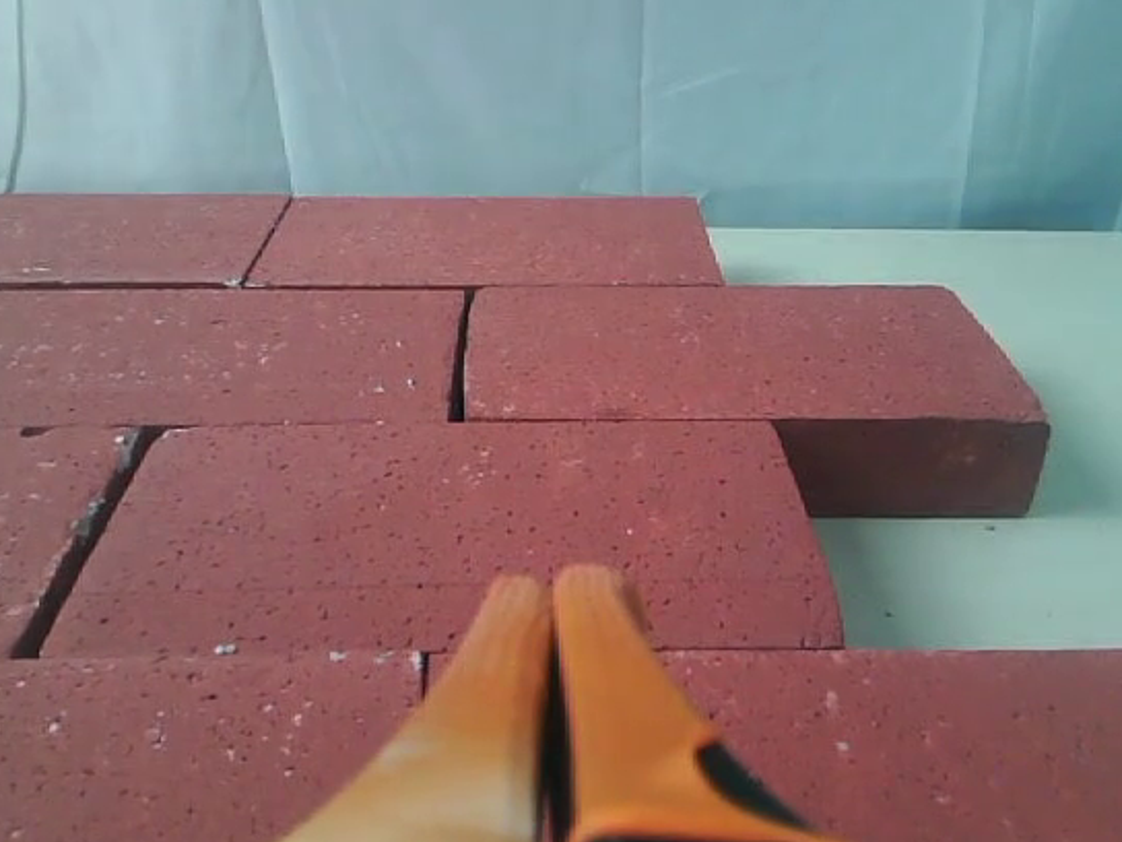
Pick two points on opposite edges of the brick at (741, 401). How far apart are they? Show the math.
True size: about 23.3 cm
Edges: (467, 401), (1038, 401)
Size in the image = 1038 - 467 = 571 px
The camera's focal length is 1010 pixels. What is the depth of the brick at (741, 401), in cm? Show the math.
Distance = focal length * true size / size in the image = 1010 * 23.3 / 571 = 41.2 cm
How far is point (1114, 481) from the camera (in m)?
0.455
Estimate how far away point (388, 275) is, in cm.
50.9
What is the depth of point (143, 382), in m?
0.424
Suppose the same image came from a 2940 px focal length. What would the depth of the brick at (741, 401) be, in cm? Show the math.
Distance = focal length * true size / size in the image = 2940 * 23.3 / 571 = 120.0 cm
